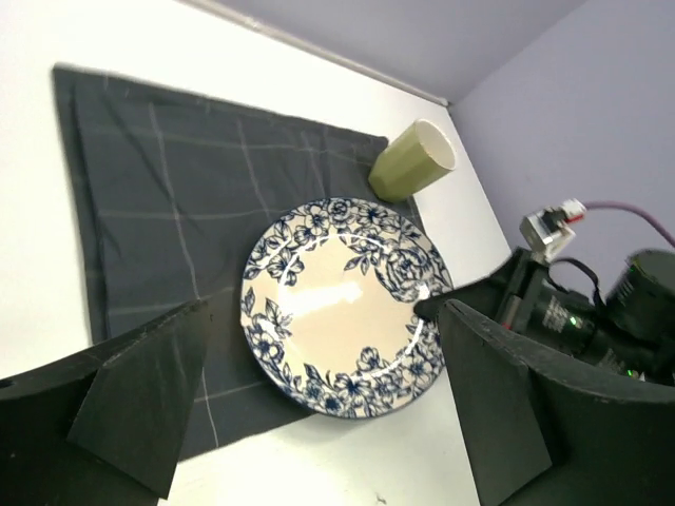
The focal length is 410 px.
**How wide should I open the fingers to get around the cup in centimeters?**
7.7 cm

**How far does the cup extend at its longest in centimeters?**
12.3 cm

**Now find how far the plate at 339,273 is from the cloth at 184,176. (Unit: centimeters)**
18.7 cm

